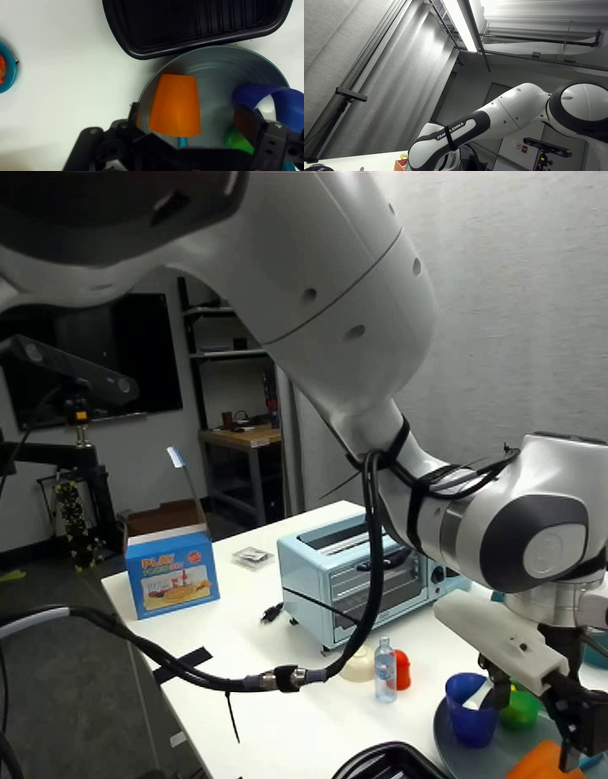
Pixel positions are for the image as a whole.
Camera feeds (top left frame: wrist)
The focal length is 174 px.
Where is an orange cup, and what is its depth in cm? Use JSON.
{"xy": [176, 104], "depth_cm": 23.0}
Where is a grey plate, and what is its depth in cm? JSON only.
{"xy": [218, 71], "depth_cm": 27.9}
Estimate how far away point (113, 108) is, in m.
0.304
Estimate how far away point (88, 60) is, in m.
0.280
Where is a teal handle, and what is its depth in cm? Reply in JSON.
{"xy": [182, 142], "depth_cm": 31.7}
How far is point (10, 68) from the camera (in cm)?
27.7
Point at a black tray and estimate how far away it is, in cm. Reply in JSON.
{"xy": [161, 51], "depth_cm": 24.9}
